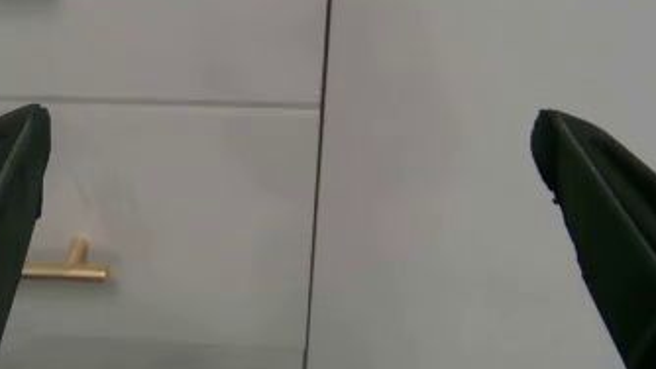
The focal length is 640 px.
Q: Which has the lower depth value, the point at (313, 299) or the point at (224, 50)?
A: The point at (224, 50).
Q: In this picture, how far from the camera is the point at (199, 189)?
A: Approx. 390 mm.
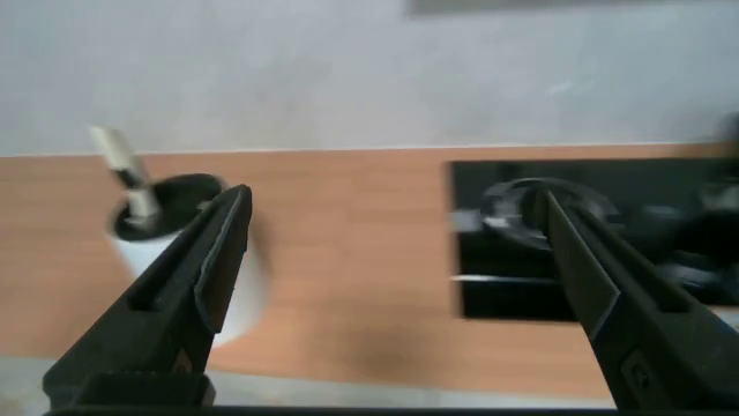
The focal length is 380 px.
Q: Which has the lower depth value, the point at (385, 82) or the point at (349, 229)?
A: The point at (349, 229).
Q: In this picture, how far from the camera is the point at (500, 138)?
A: Approx. 880 mm.
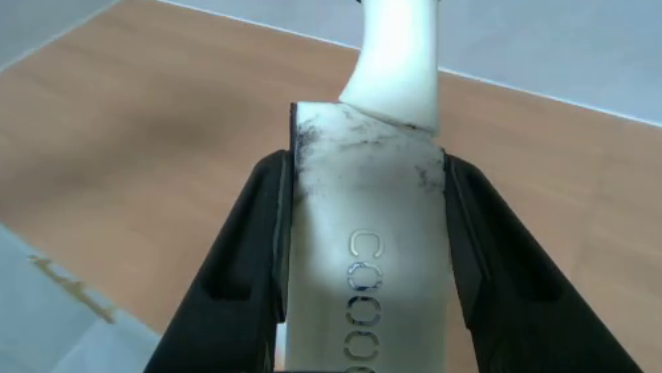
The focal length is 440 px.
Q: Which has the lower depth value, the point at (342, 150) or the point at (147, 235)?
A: The point at (342, 150).
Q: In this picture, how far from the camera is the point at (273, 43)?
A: Approx. 909 mm.
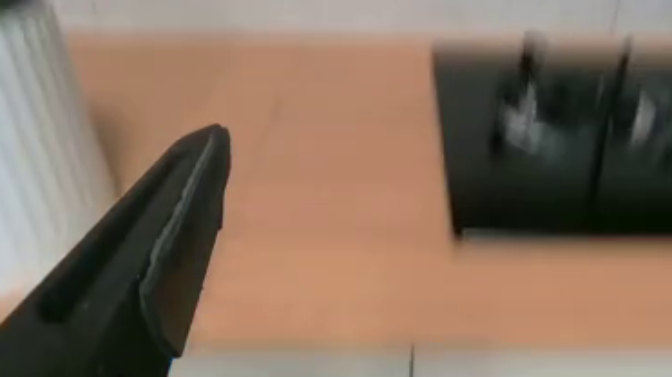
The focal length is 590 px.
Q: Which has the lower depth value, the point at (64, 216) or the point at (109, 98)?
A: The point at (64, 216).
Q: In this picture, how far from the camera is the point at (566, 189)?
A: Approx. 481 mm.
